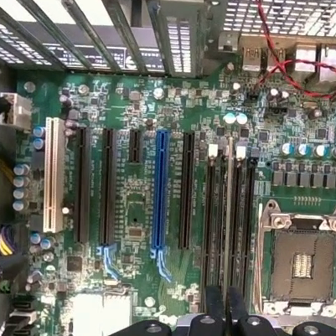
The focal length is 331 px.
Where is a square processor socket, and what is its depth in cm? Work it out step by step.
Location: (302, 258)
Edge pixels: (300, 300), (305, 231)
Span in pixels = sqrt((305 - 300)**2 + (300 - 231)**2) = 69 px
Physical span ~ 5.6 cm
Distance = focal length * physical span / span in pixels = 331 * 5.6 / 69 = 26.9 cm
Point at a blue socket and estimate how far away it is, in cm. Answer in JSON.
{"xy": [159, 190], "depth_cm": 24.9}
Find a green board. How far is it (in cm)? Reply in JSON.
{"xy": [131, 215], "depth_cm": 26.0}
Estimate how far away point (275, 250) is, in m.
0.26
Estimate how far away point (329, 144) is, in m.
0.26
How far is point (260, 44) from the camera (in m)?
0.23
